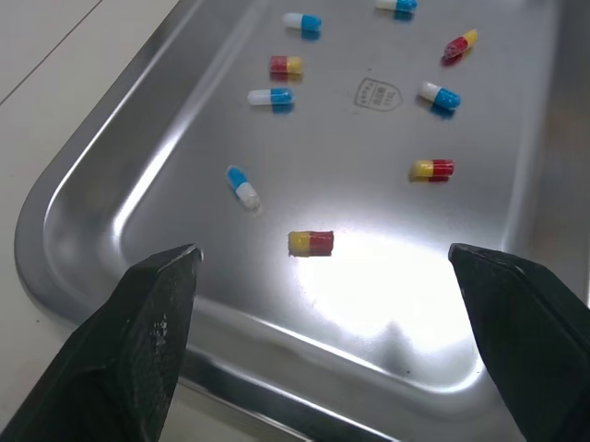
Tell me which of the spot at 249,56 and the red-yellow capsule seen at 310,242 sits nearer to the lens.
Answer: The red-yellow capsule seen at 310,242
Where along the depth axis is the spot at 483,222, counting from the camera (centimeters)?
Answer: 15.0 centimeters
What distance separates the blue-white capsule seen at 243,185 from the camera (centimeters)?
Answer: 15.6 centimeters
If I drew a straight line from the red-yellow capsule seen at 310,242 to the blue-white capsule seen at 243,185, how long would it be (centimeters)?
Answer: 3.8 centimeters
